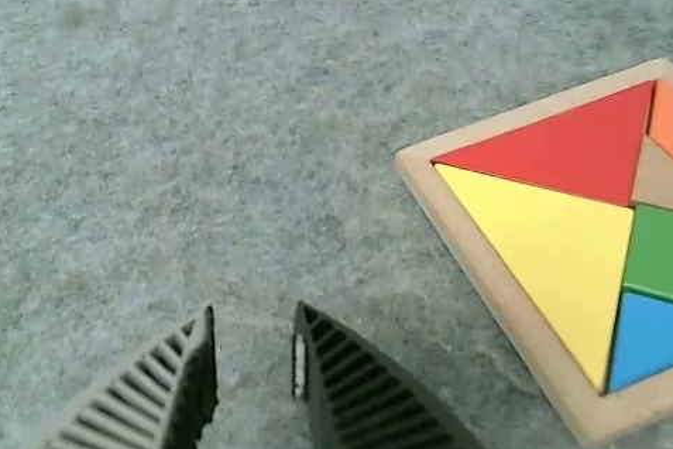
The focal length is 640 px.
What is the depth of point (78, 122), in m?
0.258
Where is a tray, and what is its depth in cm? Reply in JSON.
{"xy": [501, 301], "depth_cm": 18.9}
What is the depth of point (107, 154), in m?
0.249
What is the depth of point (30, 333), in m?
0.206
